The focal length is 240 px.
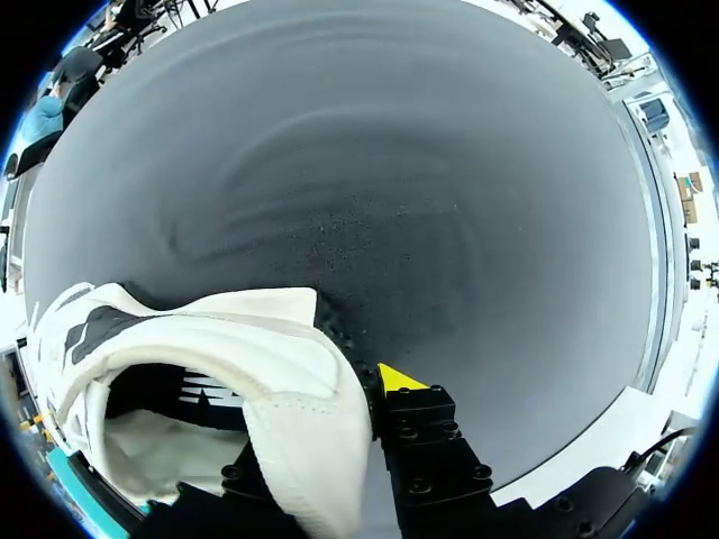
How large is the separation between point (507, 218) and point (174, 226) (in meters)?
0.233

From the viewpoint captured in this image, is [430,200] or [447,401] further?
[430,200]

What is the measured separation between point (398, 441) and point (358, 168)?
13.8 centimetres

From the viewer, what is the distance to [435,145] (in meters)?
0.136

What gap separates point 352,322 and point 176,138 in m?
0.196

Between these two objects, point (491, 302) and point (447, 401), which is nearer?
point (447, 401)

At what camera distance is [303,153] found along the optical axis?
0.429ft

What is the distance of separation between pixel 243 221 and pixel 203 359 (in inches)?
3.57

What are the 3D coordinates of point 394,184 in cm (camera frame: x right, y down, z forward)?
(2.3, -5.5, 13.5)

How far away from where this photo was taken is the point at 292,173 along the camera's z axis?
0.429 ft

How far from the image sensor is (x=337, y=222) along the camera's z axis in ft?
0.438

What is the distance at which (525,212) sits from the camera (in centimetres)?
14.2

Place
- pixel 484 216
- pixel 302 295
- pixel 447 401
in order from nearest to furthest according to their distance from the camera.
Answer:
pixel 447 401
pixel 302 295
pixel 484 216

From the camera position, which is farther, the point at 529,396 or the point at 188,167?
the point at 529,396

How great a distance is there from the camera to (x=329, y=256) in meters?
0.134

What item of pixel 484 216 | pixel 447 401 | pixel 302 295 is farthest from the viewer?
pixel 484 216

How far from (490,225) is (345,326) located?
0.378 feet

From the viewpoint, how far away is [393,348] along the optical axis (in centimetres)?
13.7

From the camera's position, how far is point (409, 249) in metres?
0.136

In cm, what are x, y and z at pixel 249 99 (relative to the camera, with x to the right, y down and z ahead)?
(-8.0, -13.1, 12.7)

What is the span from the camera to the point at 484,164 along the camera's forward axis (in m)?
0.139

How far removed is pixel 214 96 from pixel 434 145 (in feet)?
0.585

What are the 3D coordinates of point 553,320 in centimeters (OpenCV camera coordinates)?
(16.4, 3.8, 14.6)
